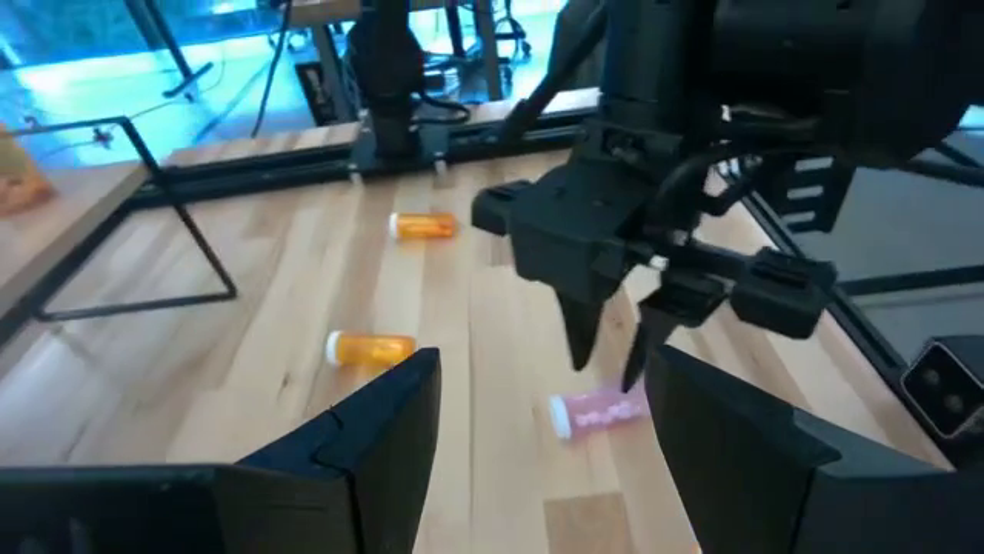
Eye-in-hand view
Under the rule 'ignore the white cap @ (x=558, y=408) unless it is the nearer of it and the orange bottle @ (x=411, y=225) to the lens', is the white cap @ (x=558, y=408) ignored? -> No
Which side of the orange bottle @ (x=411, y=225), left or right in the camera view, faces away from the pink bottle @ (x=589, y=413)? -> Left
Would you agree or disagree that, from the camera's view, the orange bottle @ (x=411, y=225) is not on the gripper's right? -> Agree
